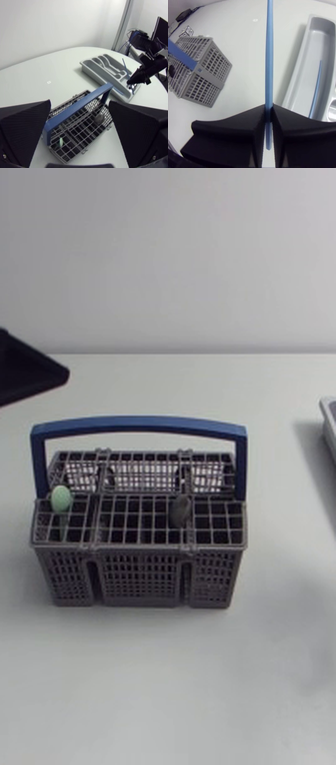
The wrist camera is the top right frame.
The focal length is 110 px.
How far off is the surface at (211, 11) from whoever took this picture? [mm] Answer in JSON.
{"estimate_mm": 565}
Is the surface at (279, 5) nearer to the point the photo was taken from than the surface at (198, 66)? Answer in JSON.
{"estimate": false}
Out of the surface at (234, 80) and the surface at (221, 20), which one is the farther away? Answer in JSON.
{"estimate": "surface at (221, 20)"}
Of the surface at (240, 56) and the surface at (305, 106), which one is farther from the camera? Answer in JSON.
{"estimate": "surface at (240, 56)"}
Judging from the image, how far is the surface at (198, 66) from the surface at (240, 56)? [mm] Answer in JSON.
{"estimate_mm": 154}
